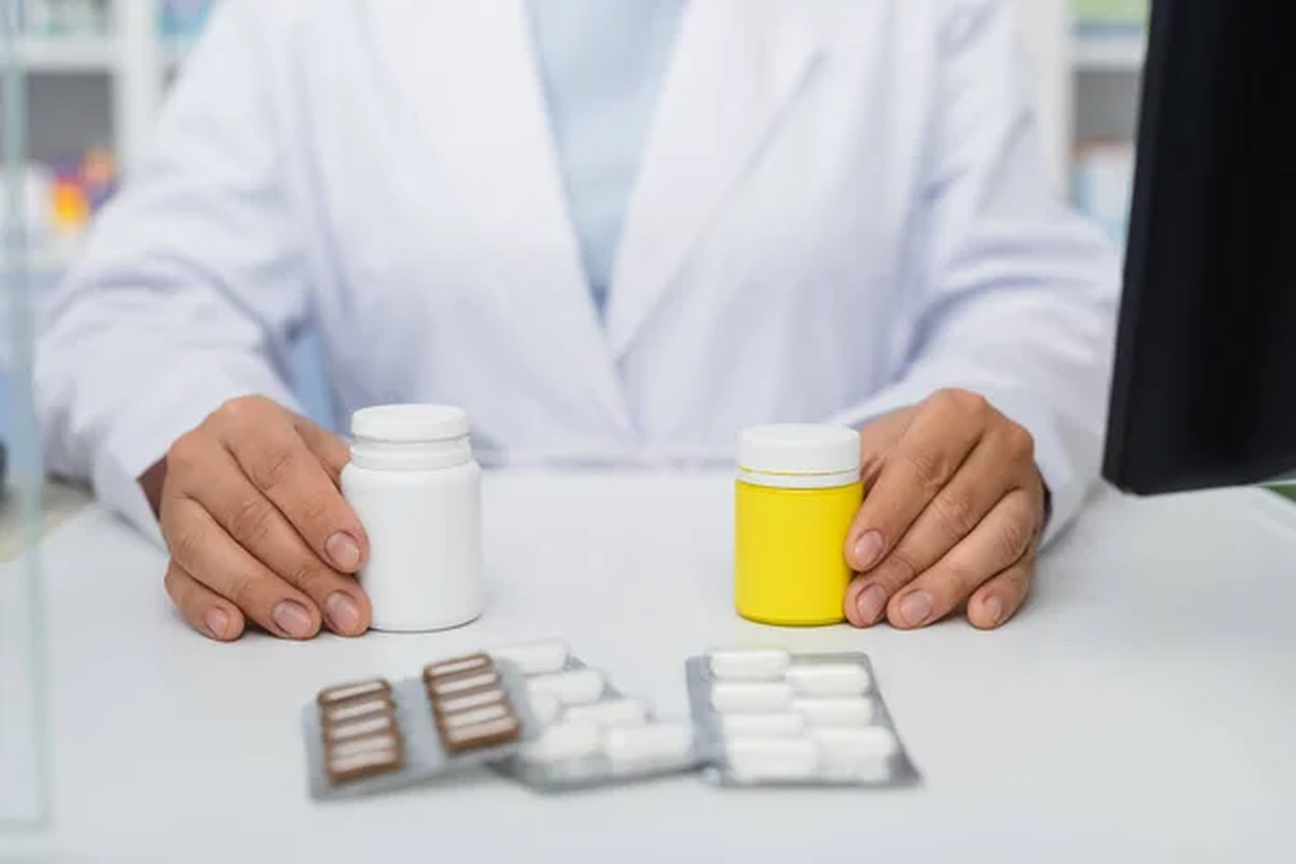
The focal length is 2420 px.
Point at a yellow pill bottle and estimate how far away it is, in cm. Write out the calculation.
Pixel: (795, 523)
Endpoints: (787, 625), (802, 426)
Size in pixels = √((802 − 787)² + (625 − 426)²) = 200 px
Real size ≈ 6.9 cm
Depth = focal length × real size ÷ size in pixels = 2420 × 6.9 ÷ 200 = 83.5 cm
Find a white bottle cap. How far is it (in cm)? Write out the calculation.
Pixel: (800, 454)
Endpoints: (739, 452), (858, 454)
Size in pixels = √((858 − 739)² + (454 − 452)²) = 119 px
Real size ≈ 4.1 cm
Depth = focal length × real size ÷ size in pixels = 2420 × 4.1 ÷ 119 = 83.4 cm
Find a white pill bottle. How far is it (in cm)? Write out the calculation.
Pixel: (417, 515)
Endpoints: (405, 405), (430, 629)
Size in pixels = √((430 − 405)² + (629 − 405)²) = 225 px
Real size ≈ 7.8 cm
Depth = focal length × real size ÷ size in pixels = 2420 × 7.8 ÷ 225 = 83.9 cm
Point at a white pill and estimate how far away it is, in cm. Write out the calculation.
Pixel: (649, 748)
Endpoints: (605, 752), (692, 741)
Size in pixels = √((692 − 605)² + (752 − 741)²) = 88 px
Real size ≈ 2.5 cm
Depth = focal length × real size ÷ size in pixels = 2420 × 2.5 ÷ 88 = 68.8 cm
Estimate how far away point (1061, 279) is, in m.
1.14
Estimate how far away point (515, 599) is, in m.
0.89
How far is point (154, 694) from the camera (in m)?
0.78
